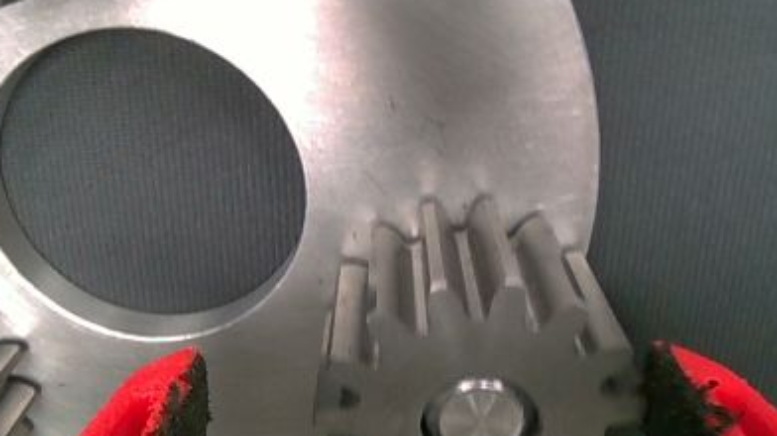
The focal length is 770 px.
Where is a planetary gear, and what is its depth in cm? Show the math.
Position in the image: (476, 379)
Edge pixels: (322, 374), (633, 374)
Apparent span = 633 − 322 = 311 px
Actual span ≈ 3.7 cm
Depth = focal length × actual span ÷ apparent span = 770 × 3.7 ÷ 311 = 9.2 cm
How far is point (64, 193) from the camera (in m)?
0.121
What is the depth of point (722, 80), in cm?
11.2
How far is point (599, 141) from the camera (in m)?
0.115
